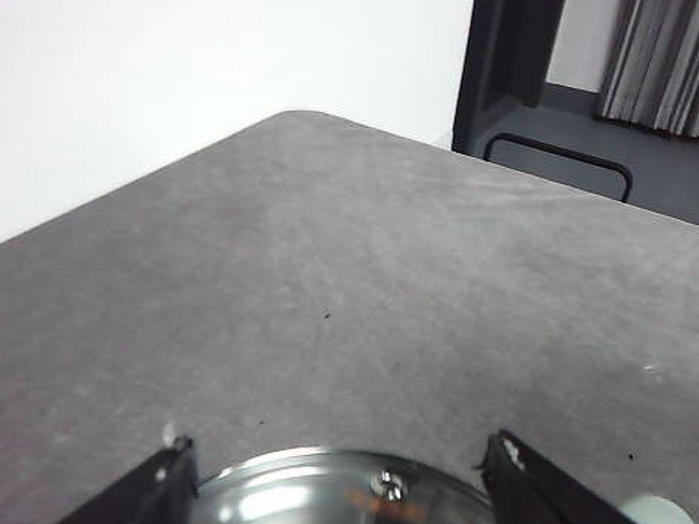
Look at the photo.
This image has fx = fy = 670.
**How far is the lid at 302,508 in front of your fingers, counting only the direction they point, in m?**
about 0.097 m

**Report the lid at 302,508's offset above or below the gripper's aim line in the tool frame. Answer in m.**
0.088 m down

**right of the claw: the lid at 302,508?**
no

